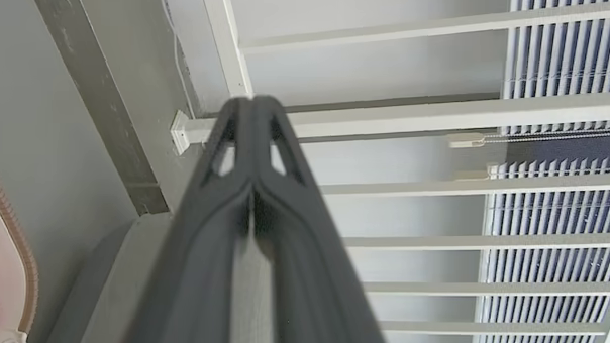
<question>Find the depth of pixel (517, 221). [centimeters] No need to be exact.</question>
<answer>~123 centimeters</answer>
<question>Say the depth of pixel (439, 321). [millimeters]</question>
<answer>~1558 millimeters</answer>
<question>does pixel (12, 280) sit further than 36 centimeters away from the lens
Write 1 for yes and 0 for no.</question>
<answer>1</answer>
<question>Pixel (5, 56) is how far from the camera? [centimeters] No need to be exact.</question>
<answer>~61 centimeters</answer>
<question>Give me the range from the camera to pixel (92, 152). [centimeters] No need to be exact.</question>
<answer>~83 centimeters</answer>
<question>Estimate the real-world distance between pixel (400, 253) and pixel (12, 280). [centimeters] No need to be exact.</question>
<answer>~109 centimeters</answer>
